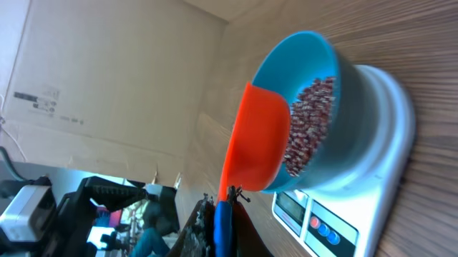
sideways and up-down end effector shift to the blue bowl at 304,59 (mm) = 89 right; 31 up
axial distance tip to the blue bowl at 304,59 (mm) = 208
